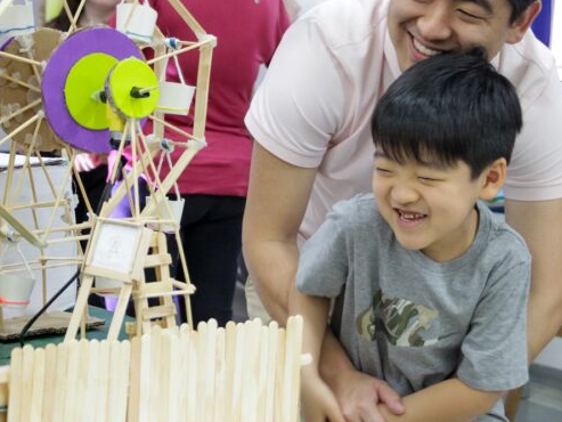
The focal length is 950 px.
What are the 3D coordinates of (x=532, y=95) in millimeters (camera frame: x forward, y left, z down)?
(1329, -351, -161)

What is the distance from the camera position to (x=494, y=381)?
1.15 meters

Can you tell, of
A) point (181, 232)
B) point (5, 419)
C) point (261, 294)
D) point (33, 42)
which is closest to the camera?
point (5, 419)

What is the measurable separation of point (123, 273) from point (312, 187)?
50cm

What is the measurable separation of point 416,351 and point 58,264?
0.49 m

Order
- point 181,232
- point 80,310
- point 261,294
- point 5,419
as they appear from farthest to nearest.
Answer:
1. point 181,232
2. point 261,294
3. point 80,310
4. point 5,419

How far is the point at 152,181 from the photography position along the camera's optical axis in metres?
1.16

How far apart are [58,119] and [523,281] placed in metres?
0.59

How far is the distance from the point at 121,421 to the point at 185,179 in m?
1.14

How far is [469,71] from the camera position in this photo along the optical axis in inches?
43.2

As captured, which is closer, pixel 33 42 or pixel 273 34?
pixel 33 42

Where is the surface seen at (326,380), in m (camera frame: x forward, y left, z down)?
(1.25, -0.06, 0.22)

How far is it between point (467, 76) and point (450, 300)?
0.87ft

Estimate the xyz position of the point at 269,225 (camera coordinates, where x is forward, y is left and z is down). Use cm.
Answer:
(136, 2, 2)

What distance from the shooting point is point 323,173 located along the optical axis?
1444mm

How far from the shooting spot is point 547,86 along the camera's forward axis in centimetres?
134

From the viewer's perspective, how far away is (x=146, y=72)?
3.64 ft

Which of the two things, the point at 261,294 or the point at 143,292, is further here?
the point at 261,294

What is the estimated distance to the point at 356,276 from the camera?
1.19 m

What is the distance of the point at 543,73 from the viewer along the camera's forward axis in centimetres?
134

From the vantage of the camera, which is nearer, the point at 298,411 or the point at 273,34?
the point at 298,411

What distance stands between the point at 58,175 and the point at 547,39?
7.88 feet

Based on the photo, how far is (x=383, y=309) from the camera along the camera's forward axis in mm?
1185
